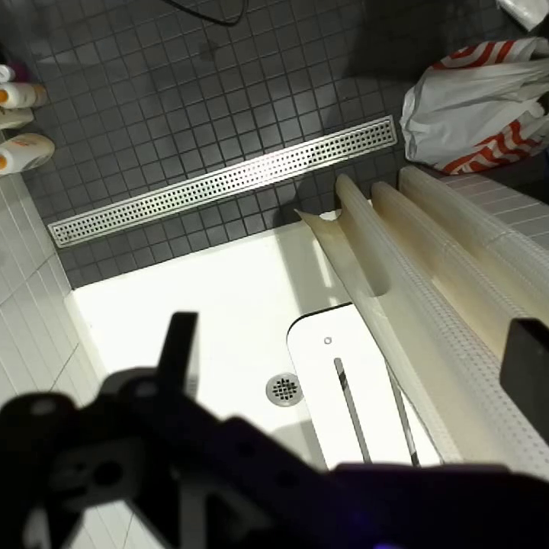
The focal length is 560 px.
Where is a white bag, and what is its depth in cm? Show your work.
Position in the image: (476, 119)
Edges: (487, 42), (517, 160)
Size in the image = sqrt((517 - 487)^2 + (160 - 42)^2) = 122 px
Actual size ≈ 31.5 cm
Depth = focal length * actual size / size in the image = 560 * 31.5 / 122 = 144.6 cm
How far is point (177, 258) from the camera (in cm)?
168.9
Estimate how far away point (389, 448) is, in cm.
118.5
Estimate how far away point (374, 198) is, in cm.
154.9
